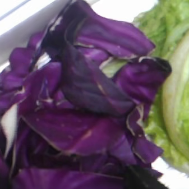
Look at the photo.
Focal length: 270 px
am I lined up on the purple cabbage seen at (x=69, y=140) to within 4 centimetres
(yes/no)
Yes

